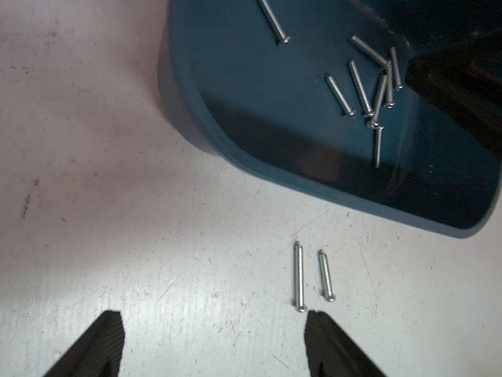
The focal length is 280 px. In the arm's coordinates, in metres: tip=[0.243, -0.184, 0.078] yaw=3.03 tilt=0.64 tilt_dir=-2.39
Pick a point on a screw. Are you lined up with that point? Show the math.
Screw: at (283, 37)
Going straight down, the gripper lands at: (158, 267)
Error right in the image ~ 0.078 m
Error up in the image ~ 0.130 m
Image right, in the arm's axes = (cos(yaw), sin(yaw)) = (cos(3.03), sin(3.03)) = (-0.994, 0.111)
Image up, in the arm's axes = (-sin(yaw), cos(yaw)) = (-0.111, -0.994)
Move = error right * image right + error up * image up = 0.078 * (-0.994, 0.111) + 0.130 * (-0.111, -0.994) = (-0.092, -0.121) m
Target = tip + move = (0.243, -0.184) + (-0.092, -0.121) = (0.151, -0.305) m
Length of the move = sqrt((-0.092)**2 + (-0.121)**2) = 0.152 m
Lined up (within 0.02 m)? 0.152 >= 0.02, so no
